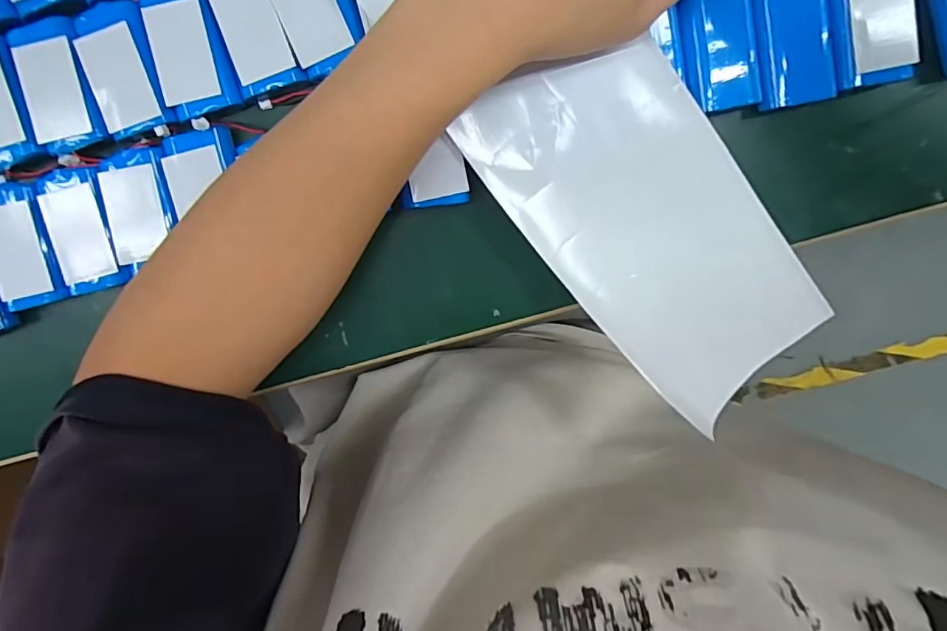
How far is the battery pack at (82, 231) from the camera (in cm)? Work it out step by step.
Edges: (60, 169), (99, 290)
True span ≈ 6.9 cm
Span in pixels = sqrt((99 - 60)^2 + (290 - 169)^2) = 127 px
Focal length ≈ 540 px
Distance from the camera = focal length * true span / span in pixels = 540 * 6.9 / 127 = 29.3 cm
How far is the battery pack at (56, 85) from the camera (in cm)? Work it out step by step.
Edges: (33, 21), (76, 151)
True span ≈ 7.1 cm
Span in pixels = sqrt((76 - 33)^2 + (151 - 21)^2) = 137 px
Distance from the camera = focal length * true span / span in pixels = 540 * 7.1 / 137 = 28.0 cm
